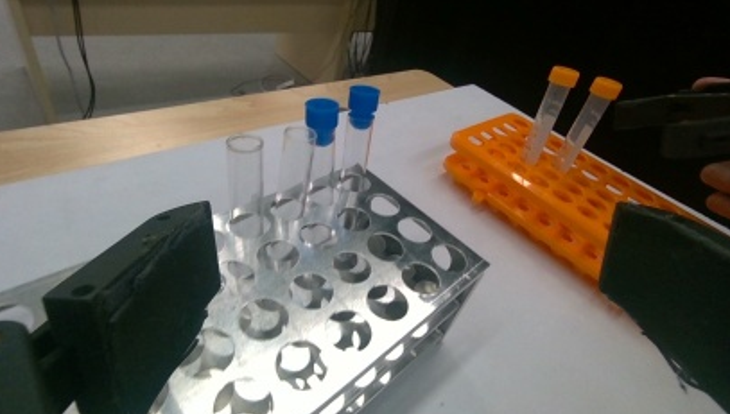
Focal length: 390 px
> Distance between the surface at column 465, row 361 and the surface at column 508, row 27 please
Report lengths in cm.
119.2
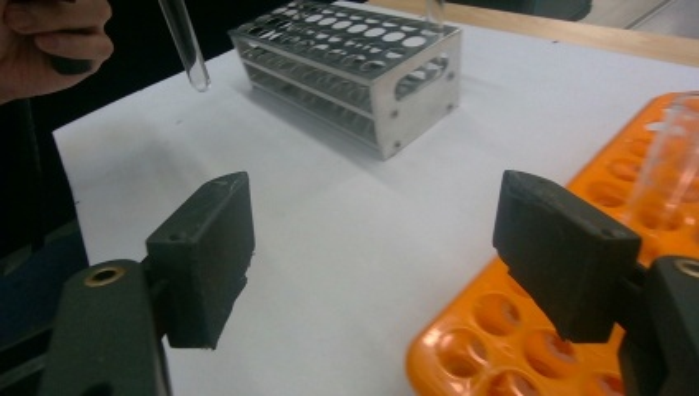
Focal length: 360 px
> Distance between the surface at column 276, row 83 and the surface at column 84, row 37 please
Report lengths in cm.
17.9
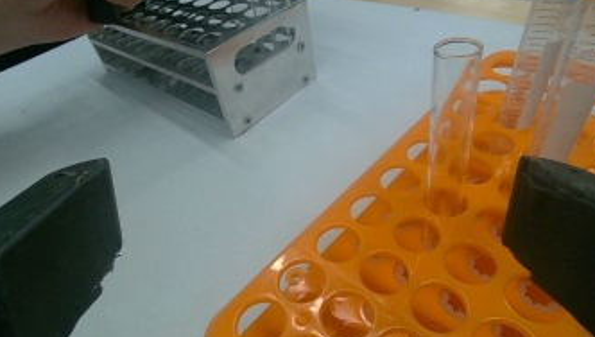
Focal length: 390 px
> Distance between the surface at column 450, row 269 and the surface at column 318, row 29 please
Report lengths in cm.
34.1
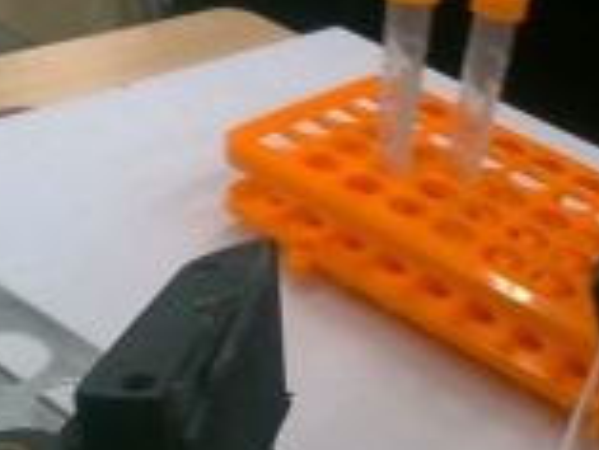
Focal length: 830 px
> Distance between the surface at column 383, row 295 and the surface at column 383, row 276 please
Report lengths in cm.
0.8
